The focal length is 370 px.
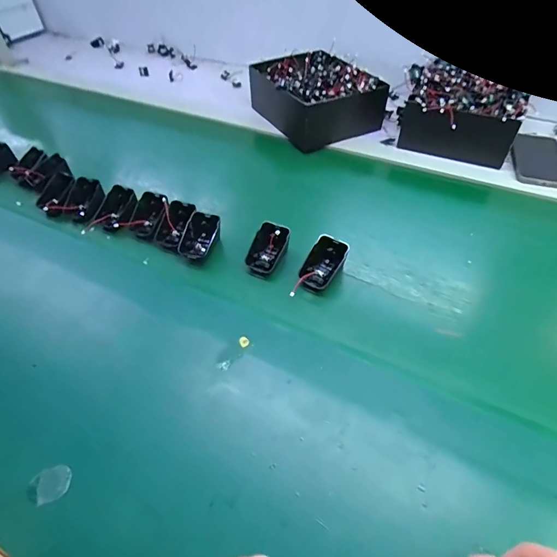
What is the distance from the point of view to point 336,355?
0.412 metres

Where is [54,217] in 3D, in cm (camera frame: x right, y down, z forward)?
(-35.1, -9.6, 58.6)

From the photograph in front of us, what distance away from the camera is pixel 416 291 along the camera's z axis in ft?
1.524

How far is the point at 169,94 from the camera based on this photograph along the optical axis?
89.6 cm

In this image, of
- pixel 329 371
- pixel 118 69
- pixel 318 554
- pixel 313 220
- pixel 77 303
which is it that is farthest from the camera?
pixel 118 69

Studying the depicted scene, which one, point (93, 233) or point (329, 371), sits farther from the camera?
point (93, 233)

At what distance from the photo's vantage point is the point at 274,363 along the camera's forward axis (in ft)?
1.332

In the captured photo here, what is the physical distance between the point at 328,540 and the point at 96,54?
125.9 centimetres

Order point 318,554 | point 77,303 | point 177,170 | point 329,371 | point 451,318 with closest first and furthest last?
point 318,554 < point 329,371 < point 451,318 < point 77,303 < point 177,170

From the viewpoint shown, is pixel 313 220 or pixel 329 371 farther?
pixel 313 220

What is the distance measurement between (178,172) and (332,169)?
11.99 inches

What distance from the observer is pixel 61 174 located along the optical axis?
58.9 centimetres

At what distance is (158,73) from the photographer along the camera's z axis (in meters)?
0.905

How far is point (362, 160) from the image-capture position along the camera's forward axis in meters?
0.768

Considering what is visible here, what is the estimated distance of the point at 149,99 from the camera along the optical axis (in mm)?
913

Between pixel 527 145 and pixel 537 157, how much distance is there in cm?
4.1

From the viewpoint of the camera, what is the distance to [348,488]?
32.7 cm

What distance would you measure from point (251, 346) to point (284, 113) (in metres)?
0.474

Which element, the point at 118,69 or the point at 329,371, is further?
the point at 118,69

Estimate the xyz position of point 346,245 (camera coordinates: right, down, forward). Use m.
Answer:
(0.086, -0.042, 0.470)

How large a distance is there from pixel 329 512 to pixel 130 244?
1.374ft

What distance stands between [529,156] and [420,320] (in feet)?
1.384

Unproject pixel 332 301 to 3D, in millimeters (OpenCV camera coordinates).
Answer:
(66, 29, 460)
